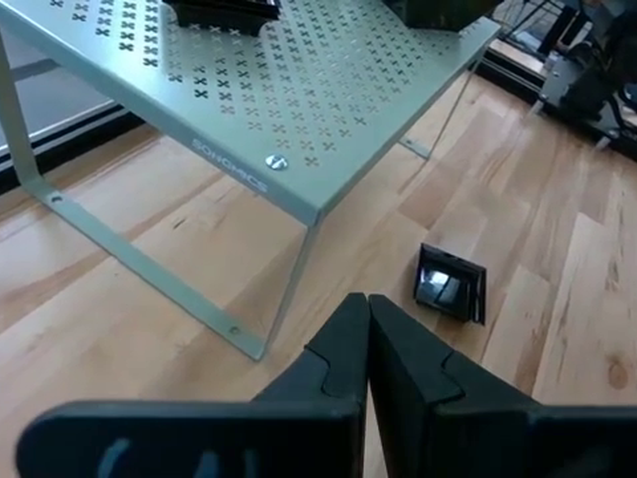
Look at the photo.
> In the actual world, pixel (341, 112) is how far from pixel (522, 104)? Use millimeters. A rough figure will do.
Roughly 514 mm.
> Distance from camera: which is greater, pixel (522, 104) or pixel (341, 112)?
I think pixel (522, 104).
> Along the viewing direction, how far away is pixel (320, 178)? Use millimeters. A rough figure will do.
It's about 183 mm away.
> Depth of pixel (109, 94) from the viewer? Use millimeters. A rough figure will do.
It's about 201 mm away.
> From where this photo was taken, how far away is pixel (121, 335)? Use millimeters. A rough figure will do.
That's 273 mm.
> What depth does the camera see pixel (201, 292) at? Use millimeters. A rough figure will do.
It's 305 mm away.
